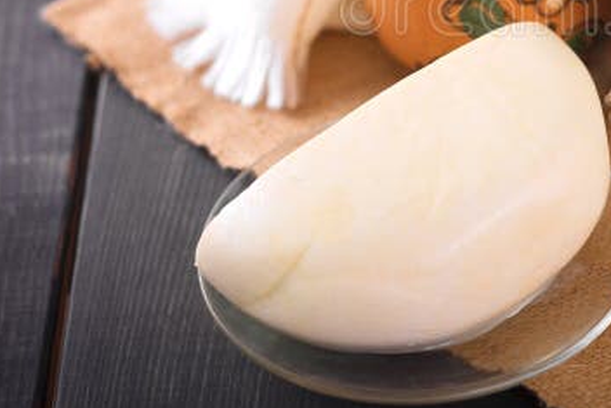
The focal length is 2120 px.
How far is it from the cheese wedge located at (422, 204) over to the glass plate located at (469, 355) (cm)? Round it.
approximately 5 centimeters
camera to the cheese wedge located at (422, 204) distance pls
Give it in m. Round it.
approximately 0.58 meters
